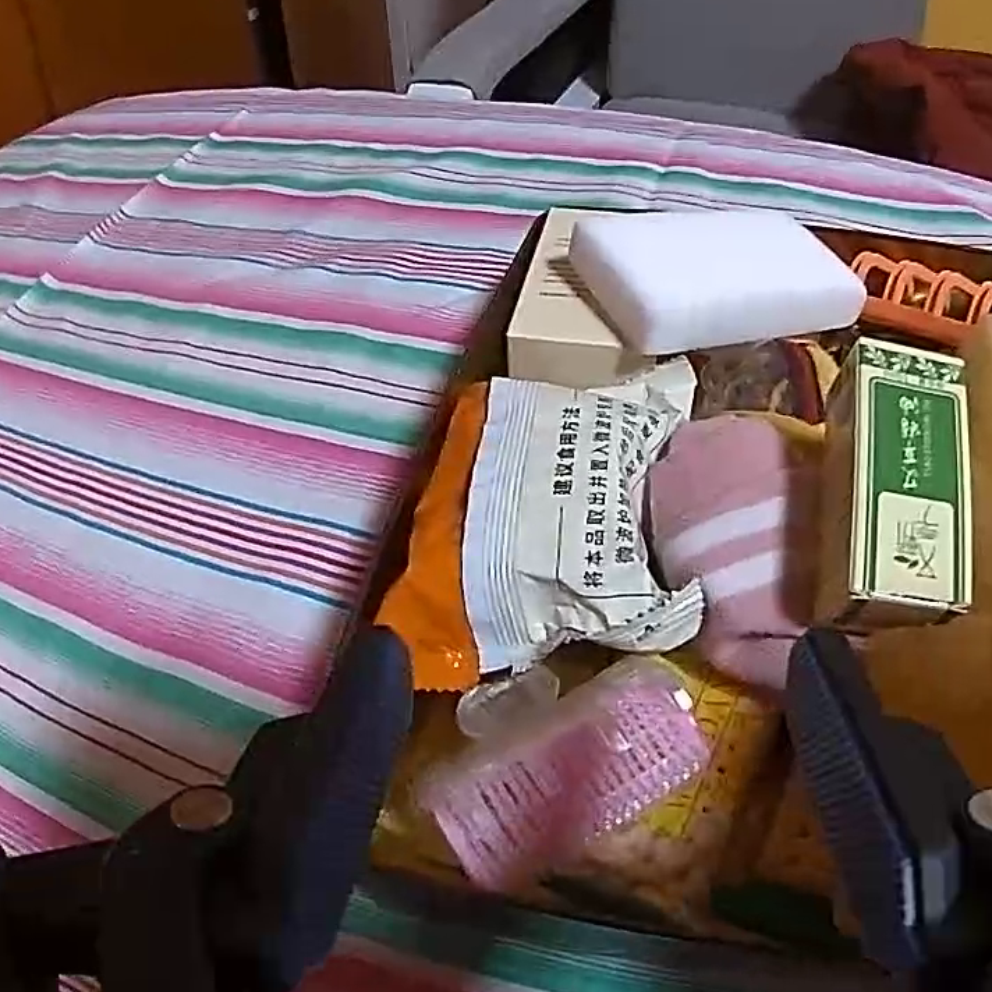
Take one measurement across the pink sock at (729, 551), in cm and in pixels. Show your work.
Physical size: about 7.0 cm
Opposite edges: (726, 673), (734, 414)
Size in pixels = sqrt((734 - 726)^2 + (673 - 414)^2) = 259 px
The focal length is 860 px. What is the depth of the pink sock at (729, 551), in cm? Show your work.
Depth = focal length * physical size / size in pixels = 860 * 7.0 / 259 = 23.2 cm
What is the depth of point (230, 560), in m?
0.282
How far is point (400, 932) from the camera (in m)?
0.188
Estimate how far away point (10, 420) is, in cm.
33.3
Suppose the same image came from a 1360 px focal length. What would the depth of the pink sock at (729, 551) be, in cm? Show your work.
Depth = focal length * physical size / size in pixels = 1360 * 7.0 / 259 = 36.8 cm
